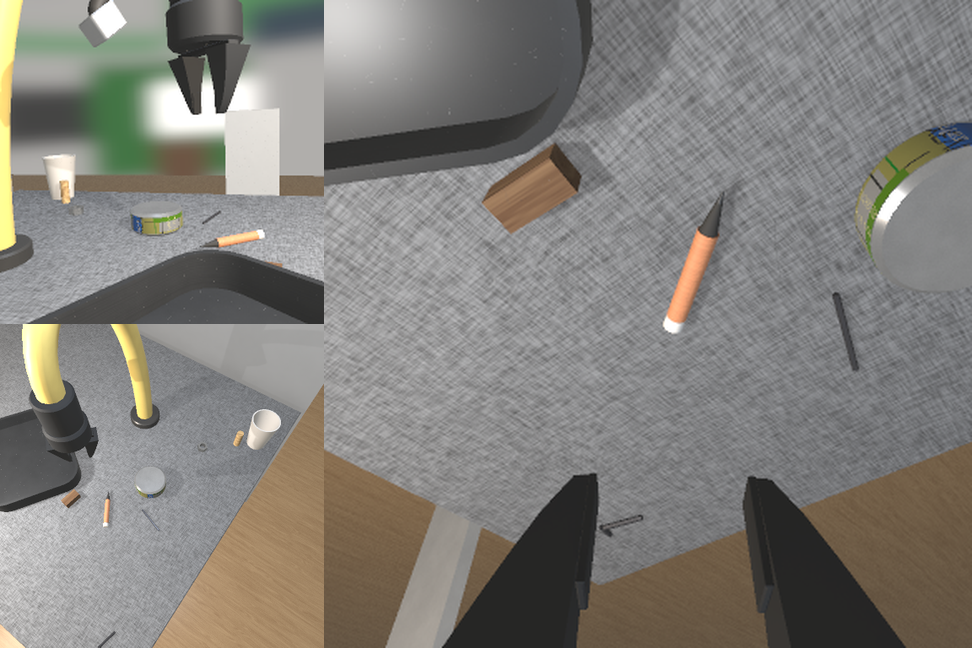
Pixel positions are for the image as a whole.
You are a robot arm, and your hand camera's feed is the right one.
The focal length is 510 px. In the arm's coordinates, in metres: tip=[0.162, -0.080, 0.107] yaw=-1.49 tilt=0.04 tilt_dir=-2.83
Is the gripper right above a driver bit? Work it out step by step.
Driver bit: pixel (844, 331)
Where the gripper would land: (663, 172)
Offset right in the picture ≈ 0.121 m
Offset up in the picture ≈ -0.108 m
Picture right, in the arm's axes = (cos(yaw), sin(yaw)) = (cos(-1.49), sin(-1.49)) = (0.081, -0.997)
Picture up, in the arm's axes = (-sin(yaw), cos(yaw)) = (0.997, 0.081)
Move = offset right · picture right + offset up · picture up = 0.121 · (0.081, -0.997) + (-0.108) · (0.997, 0.081) = (-0.098, -0.129) m
New position = tip + move = (0.162, -0.080) + (-0.098, -0.129) = (0.064, -0.209) m
Distance to move = √((-0.098)² + (-0.129)²) = 0.162 m
Lined up (within 0.02 m)? 0.162 ≥ 0.02, so no
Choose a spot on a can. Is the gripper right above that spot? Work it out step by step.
Can: pixel (952, 207)
Where the gripper would land: (663, 172)
Offset right in the picture ≈ 0.138 m
Offset up in the picture ≈ 0.001 m
Picture right, in the arm's axes = (cos(yaw), sin(yaw)) = (cos(-1.49), sin(-1.49)) = (0.081, -0.997)
Picture up, in the arm's axes = (-sin(yaw), cos(yaw)) = (0.997, 0.081)
Move = offset right · picture right + offset up · picture up = 0.138 · (0.081, -0.997) + 0.001 · (0.997, 0.081) = (0.012, -0.138) m
New position = tip + move = (0.162, -0.080) + (0.012, -0.138) = (0.174, -0.218) m
Distance to move = √(0.012² + (-0.138)²) = 0.139 m
Lined up (within 0.02 m)? 0.139 ≥ 0.02, so no
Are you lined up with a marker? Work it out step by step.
Marker: pixel (694, 270)
Where the gripper would land: (663, 172)
Offset right in the picture ≈ 0.019 m
Offset up in the picture ≈ -0.054 m
Picture right, in the arm's axes = (cos(yaw), sin(yaw)) = (cos(-1.49), sin(-1.49)) = (0.081, -0.997)
Picture up, in the arm's axes = (-sin(yaw), cos(yaw)) = (0.997, 0.081)
Move = offset right · picture right + offset up · picture up = 0.019 · (0.081, -0.997) + (-0.054) · (0.997, 0.081) = (-0.052, -0.023) m
New position = tip + move = (0.162, -0.080) + (-0.052, -0.023) = (0.110, -0.103) m
Distance to move = √((-0.052)² + (-0.023)²) = 0.057 m
Lined up (within 0.02 m)? 0.057 ≥ 0.02, so no
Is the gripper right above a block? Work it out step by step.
Block: pixel (532, 188)
Where the gripper would land: (663, 172)
Offset right in the picture ≈ -0.065 m
Offset up in the picture ≈ -0.001 m
Picture right, in the arm's axes = (cos(yaw), sin(yaw)) = (cos(-1.49), sin(-1.49)) = (0.081, -0.997)
Picture up, in the arm's axes = (-sin(yaw), cos(yaw)) = (0.997, 0.081)
Move = offset right · picture right + offset up · picture up = -0.065 · (0.081, -0.997) + (-0.001) · (0.997, 0.081) = (-0.006, 0.065) m
New position = tip + move = (0.162, -0.080) + (-0.006, 0.065) = (0.156, -0.015) m
Distance to move = √((-0.006)² + 0.065²) = 0.065 m
Lined up (within 0.02 m)? 0.065 ≥ 0.02, so no
